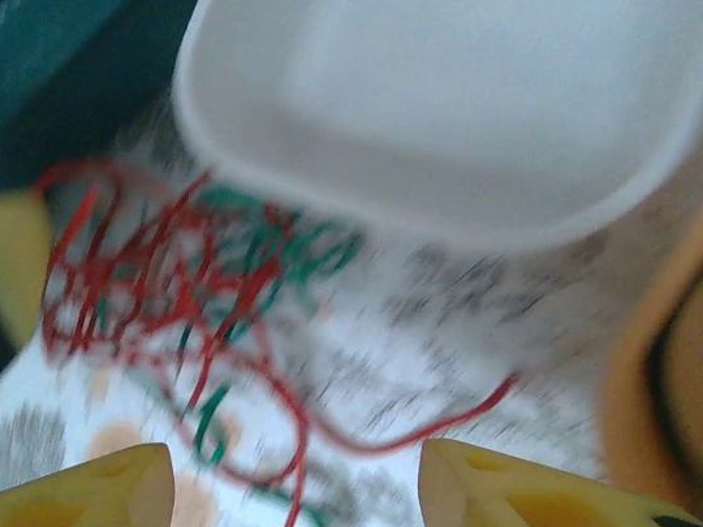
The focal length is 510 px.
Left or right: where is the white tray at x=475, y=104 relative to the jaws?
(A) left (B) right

(B) right

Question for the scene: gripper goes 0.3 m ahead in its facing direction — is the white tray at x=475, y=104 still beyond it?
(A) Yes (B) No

(B) No

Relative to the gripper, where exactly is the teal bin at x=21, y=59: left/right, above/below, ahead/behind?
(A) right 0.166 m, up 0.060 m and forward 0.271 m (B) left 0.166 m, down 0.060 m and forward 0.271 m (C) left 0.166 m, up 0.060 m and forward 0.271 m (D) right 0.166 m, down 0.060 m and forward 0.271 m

(C) left 0.166 m, up 0.060 m and forward 0.271 m

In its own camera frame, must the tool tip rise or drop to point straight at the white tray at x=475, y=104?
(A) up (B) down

(A) up

